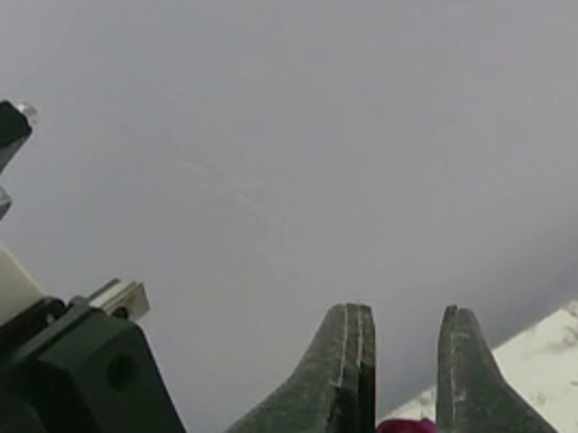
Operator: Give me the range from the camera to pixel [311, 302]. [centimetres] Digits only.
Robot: 68.3
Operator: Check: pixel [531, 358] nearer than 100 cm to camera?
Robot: Yes.
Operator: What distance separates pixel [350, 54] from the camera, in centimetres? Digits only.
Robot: 62.1
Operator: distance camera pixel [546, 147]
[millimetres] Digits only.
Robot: 655
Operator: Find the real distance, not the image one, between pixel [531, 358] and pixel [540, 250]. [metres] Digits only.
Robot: 0.103
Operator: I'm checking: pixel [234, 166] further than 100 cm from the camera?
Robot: No.
